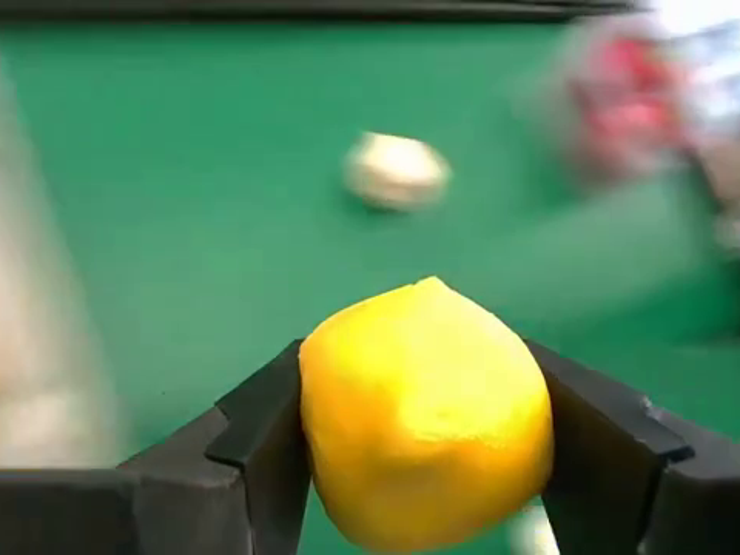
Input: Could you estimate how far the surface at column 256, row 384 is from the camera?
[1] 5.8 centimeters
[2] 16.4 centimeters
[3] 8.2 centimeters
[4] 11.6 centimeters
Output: 3
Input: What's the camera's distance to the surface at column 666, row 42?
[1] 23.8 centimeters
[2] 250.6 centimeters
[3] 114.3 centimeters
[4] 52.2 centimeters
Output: 4
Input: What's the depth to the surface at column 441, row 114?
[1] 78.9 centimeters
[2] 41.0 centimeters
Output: 2
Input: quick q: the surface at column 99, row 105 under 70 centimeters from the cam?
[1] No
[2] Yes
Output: 2
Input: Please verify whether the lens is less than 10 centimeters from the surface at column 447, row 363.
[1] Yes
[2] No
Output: 1
